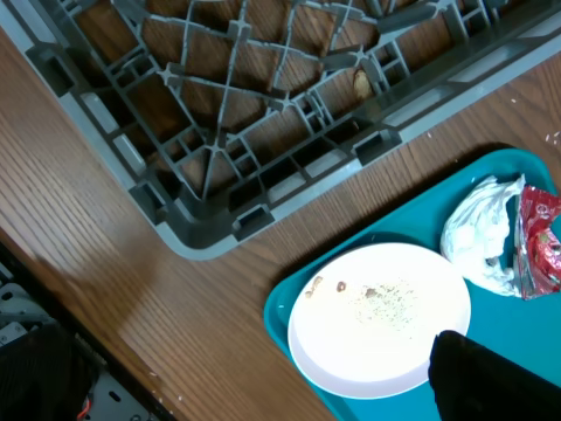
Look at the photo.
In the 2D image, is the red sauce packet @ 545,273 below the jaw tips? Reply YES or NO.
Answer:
NO.
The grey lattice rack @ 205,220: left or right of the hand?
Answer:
To grasp the grey lattice rack @ 205,220, the jaws have to slide left.
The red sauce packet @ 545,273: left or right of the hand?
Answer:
To grasp the red sauce packet @ 545,273, the jaws have to slide right.
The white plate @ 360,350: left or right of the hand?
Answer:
To grasp the white plate @ 360,350, the jaws have to slide right.
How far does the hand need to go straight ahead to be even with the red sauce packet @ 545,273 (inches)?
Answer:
Counting only the direction the gripper points, the red sauce packet @ 545,273 is ahead of the jaw tips by 9.5 in.
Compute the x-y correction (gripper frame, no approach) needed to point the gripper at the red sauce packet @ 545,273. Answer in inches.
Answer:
The sideways and vertical offset from the gripper's axis to the red sauce packet @ 545,273 is 11.6 in to the right and 5.9 in down.
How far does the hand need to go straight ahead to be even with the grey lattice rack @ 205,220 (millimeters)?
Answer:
Only counting the approach direction, the grey lattice rack @ 205,220 is forward of the fingertip plane by 193 mm.
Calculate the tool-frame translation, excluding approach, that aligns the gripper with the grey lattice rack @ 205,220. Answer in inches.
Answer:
The in-plane displacement from the gripper axis to the grey lattice rack @ 205,220 amounts to 1.4 in to the left and 2.5 in down.
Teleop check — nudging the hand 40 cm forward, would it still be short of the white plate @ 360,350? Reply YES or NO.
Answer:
NO
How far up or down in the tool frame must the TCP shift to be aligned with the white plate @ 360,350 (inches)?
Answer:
The gripper's vertical error to the white plate @ 360,350, expressed in its own frame, is 9.5 in down.
